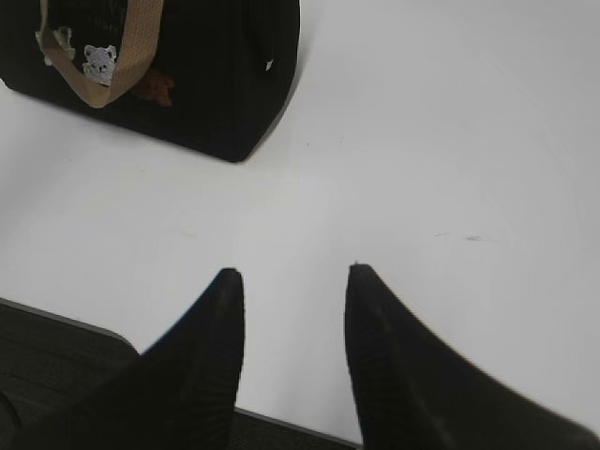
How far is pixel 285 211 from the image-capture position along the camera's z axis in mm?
411

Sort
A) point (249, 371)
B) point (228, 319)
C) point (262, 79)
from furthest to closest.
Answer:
point (262, 79)
point (249, 371)
point (228, 319)

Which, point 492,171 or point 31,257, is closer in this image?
point 31,257

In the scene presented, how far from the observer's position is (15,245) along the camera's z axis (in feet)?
1.24

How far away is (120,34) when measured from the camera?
0.37 meters

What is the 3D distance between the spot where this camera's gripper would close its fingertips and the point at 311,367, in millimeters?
235

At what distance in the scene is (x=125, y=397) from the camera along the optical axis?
0.07 meters

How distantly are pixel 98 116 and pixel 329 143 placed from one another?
22.8cm

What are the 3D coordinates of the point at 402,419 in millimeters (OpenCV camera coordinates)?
(15, 32, 71)

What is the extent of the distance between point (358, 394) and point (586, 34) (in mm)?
641

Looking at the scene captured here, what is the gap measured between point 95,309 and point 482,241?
323 mm

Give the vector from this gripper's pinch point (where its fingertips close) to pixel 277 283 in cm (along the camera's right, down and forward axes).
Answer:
(-1.9, 3.6, 25.2)

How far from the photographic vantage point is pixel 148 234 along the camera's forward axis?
0.39 meters

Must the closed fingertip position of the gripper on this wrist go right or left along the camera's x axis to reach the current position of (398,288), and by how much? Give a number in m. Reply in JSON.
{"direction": "right", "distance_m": 0.080}

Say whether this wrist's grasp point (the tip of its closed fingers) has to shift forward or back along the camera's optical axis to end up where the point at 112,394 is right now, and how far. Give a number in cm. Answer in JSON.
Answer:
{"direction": "back", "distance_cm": 5.4}

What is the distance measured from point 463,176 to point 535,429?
1.344 feet

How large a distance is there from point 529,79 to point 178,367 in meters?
0.56

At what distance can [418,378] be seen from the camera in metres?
0.07

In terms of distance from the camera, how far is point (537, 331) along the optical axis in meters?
0.36

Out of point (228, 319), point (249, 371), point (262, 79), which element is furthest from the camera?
point (262, 79)

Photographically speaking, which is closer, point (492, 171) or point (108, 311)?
point (108, 311)

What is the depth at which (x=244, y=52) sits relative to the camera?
0.36m

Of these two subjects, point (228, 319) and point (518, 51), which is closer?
point (228, 319)

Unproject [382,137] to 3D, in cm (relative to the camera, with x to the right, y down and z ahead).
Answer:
(8.1, -7.2, 46.6)

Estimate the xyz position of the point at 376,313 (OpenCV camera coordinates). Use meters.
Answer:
(0.015, 0.021, 0.093)

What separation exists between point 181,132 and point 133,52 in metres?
0.08

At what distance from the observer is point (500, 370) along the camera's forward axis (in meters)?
0.34
